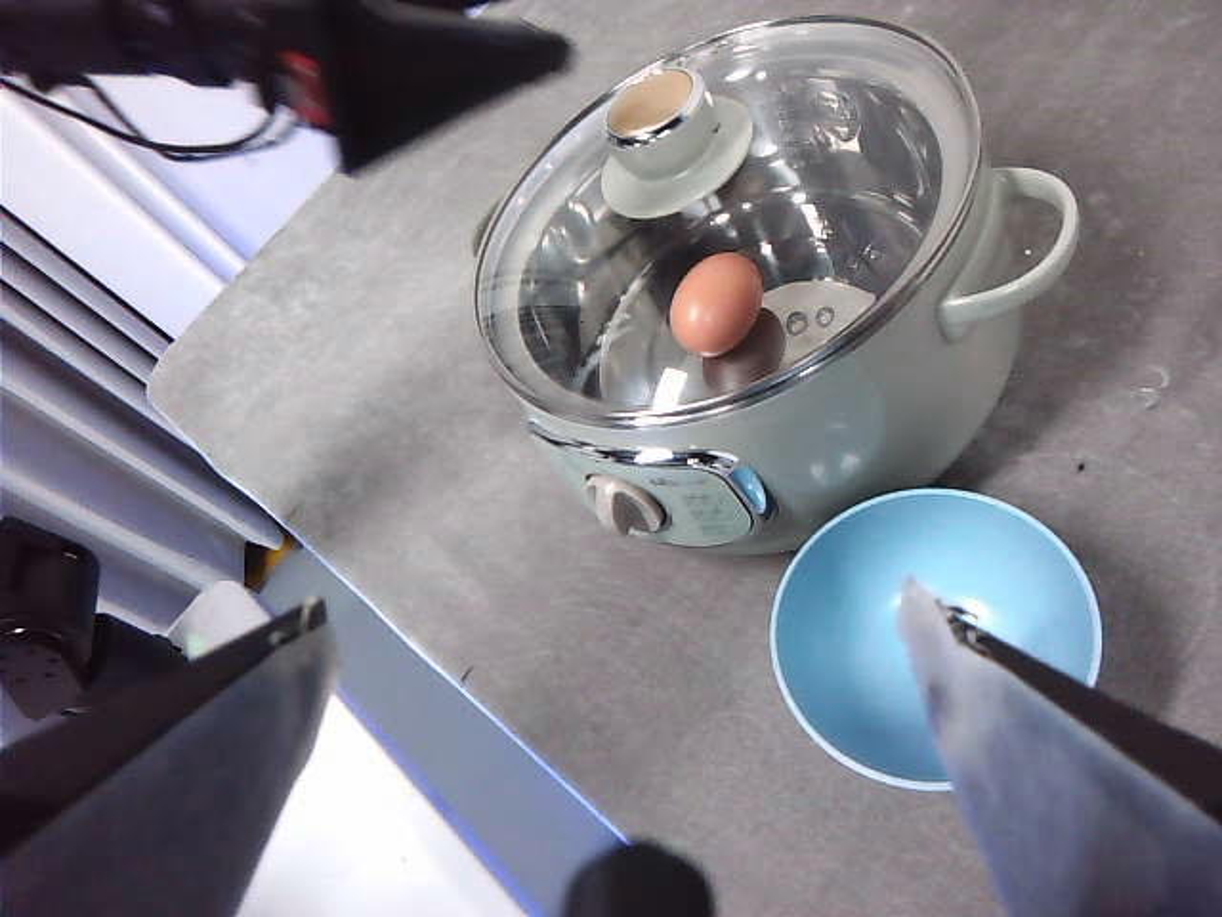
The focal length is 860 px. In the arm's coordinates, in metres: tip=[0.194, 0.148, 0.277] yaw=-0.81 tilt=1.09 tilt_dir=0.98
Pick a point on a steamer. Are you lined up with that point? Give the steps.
Steamer: pixel (860, 430)
Spot straight below the gripper: below the image
Offset right in the image ≈ 0.033 m
Offset up in the image ≈ 0.161 m
Image right, in the arm's axes = (cos(yaw), sin(yaw)) = (cos(-0.81), sin(-0.81)) = (0.689, -0.724)
Image up, in the arm's axes = (-sin(yaw), cos(yaw)) = (0.724, 0.689)
Move = offset right × image right + offset up × image up = 0.033 × (0.689, -0.724) + 0.161 × (0.724, 0.689) = (0.139, 0.087) m
Target = tip + move = (0.194, 0.148) + (0.139, 0.087) = (0.333, 0.235) m
Length of the move = √(0.139² + 0.087²) = 0.164 m
Lined up (within 0.02 m)? 0.164 ≥ 0.02, so no
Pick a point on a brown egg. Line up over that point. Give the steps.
Brown egg: pixel (716, 304)
Spot straight below the gripper: below the image
Offset right in the image ≈ -0.023 m
Offset up in the image ≈ 0.263 m
Image right, in the arm's axes = (cos(yaw), sin(yaw)) = (cos(-0.81), sin(-0.81)) = (0.689, -0.724)
Image up, in the arm's axes = (-sin(yaw), cos(yaw)) = (0.724, 0.689)
Move = offset right × image right + offset up × image up = -0.023 × (0.689, -0.724) + 0.263 × (0.724, 0.689) = (0.175, 0.198) m
Target = tip + move = (0.194, 0.148) + (0.175, 0.198) = (0.369, 0.346) m
Length of the move = √(0.175² + 0.198²) = 0.264 m
Lined up before the move (within 0.02 m)? 0.264 ≥ 0.02, so no
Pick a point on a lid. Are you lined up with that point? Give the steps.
Lid: pixel (841, 155)
Spot straight below the gripper: below the image
Offset right in the image ≈ 0.052 m
Offset up in the image ≈ 0.317 m
Image right, in the arm's axes = (cos(yaw), sin(yaw)) = (cos(-0.81), sin(-0.81)) = (0.689, -0.724)
Image up, in the arm's axes = (-sin(yaw), cos(yaw)) = (0.724, 0.689)
Move = offset right × image right + offset up × image up = 0.052 × (0.689, -0.724) + 0.317 × (0.724, 0.689) = (0.265, 0.181) m
Target = tip + move = (0.194, 0.148) + (0.265, 0.181) = (0.459, 0.329) m
Length of the move = √(0.265² + 0.181²) = 0.321 m
Lined up (within 0.02 m)? 0.321 ≥ 0.02, so no
